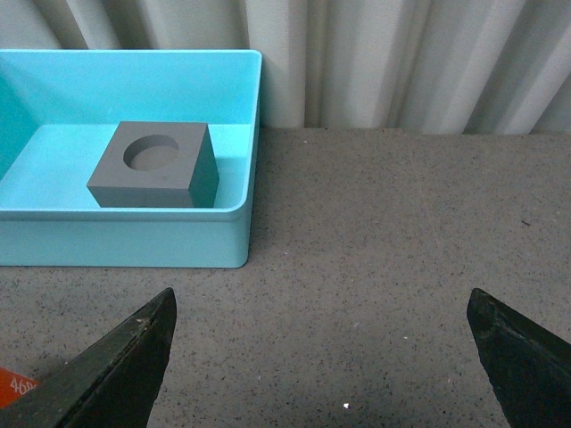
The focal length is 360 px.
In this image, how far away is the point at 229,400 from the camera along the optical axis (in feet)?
0.890

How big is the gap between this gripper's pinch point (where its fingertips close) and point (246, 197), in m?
0.175

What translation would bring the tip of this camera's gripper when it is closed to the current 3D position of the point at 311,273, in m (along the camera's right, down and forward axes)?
(0.017, 0.030, 0.240)

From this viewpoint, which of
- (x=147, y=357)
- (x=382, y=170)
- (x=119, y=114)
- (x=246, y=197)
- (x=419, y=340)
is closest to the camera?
(x=147, y=357)

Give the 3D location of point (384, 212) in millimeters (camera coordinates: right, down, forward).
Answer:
(107, -6, 387)

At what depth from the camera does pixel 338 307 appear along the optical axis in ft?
1.045

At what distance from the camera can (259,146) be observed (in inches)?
18.00

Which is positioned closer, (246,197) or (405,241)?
(246,197)

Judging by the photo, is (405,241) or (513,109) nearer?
(405,241)

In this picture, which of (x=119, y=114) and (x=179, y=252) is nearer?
(x=179, y=252)

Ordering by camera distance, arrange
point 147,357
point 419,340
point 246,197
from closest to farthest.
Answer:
point 147,357 < point 246,197 < point 419,340

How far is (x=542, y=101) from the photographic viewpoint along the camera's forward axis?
1.444 feet

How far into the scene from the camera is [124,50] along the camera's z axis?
0.405 meters

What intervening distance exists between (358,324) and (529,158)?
0.325 metres

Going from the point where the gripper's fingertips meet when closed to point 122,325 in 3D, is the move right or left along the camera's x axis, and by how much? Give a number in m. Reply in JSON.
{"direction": "left", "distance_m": 0.045}

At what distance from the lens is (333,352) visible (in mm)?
294

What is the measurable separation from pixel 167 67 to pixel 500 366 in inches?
17.34

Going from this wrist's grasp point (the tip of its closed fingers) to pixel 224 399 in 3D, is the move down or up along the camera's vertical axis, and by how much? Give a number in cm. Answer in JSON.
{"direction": "down", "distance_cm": 11.7}

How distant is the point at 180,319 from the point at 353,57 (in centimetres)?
35.1

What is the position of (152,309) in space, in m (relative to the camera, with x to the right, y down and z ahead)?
(-0.033, 0.022, 0.086)

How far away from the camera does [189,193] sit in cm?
30.2

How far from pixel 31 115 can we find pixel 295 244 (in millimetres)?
394

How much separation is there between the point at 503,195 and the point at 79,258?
0.450 metres

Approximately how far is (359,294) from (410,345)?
0.196 feet

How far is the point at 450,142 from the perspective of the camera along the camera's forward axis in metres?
0.463

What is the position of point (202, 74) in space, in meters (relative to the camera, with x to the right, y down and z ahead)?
(-0.100, -0.173, 0.424)

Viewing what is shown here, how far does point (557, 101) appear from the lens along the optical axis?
459 mm
